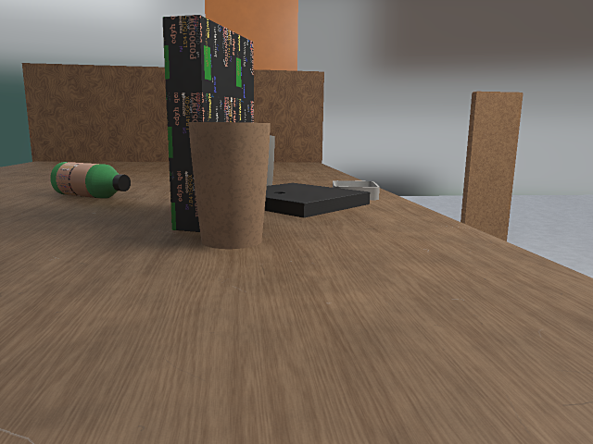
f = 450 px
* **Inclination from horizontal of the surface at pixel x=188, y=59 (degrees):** 90
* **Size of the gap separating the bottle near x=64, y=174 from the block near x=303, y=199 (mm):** 176
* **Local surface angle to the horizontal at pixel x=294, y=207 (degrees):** 90
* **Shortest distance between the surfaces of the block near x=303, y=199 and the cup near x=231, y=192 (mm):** 131
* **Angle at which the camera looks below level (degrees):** 12
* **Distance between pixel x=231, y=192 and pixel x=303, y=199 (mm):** 237
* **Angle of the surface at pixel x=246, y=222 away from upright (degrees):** 5
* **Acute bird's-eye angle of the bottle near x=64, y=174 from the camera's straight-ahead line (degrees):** 66
